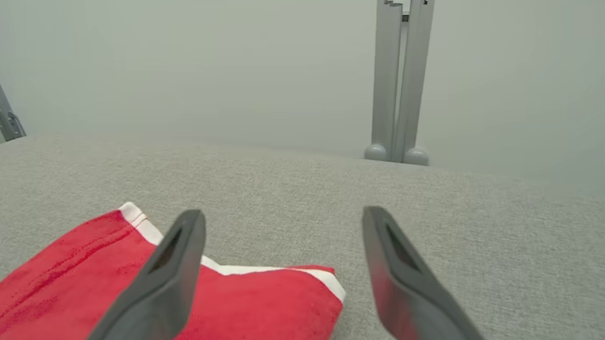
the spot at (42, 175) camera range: 41 centimetres
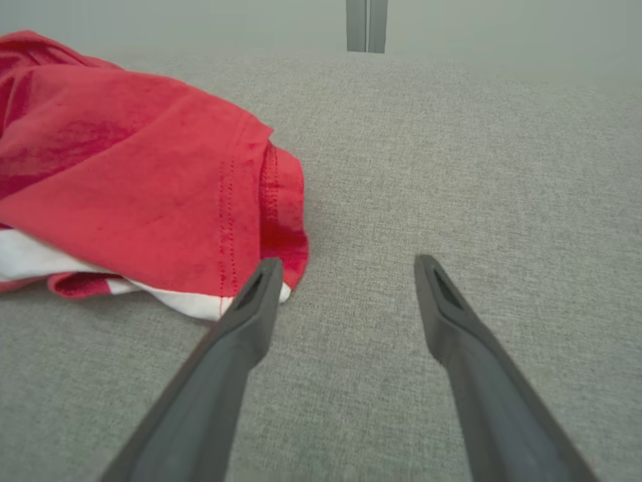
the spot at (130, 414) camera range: 13 centimetres
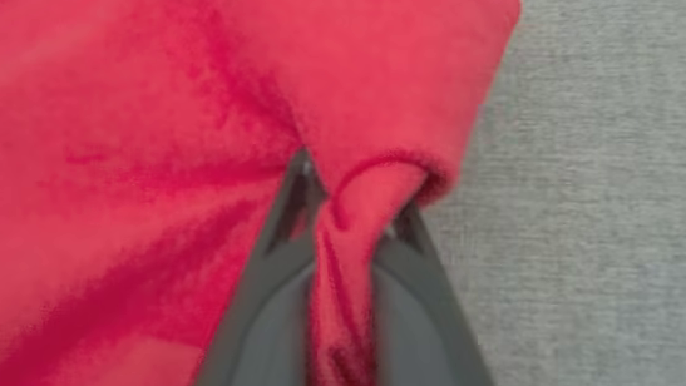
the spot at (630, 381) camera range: 14 centimetres
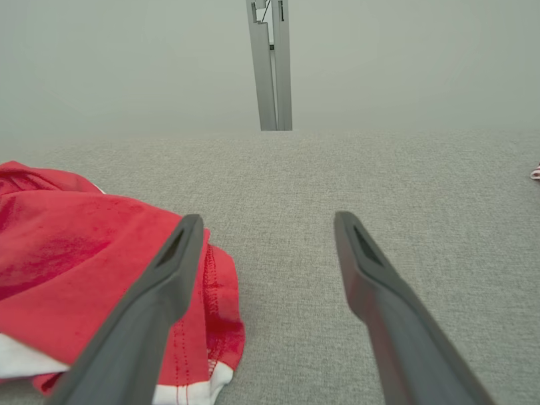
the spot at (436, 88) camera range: 66 centimetres
